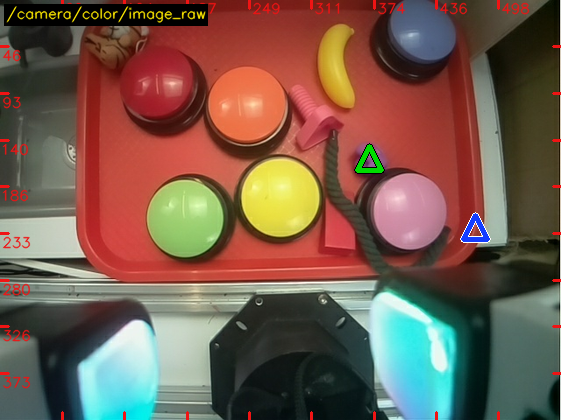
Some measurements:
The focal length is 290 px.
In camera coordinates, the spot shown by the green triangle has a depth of 26.8 cm.
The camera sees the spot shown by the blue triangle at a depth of 28.0 cm.
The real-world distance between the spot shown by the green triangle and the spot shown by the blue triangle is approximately 13.3 cm.
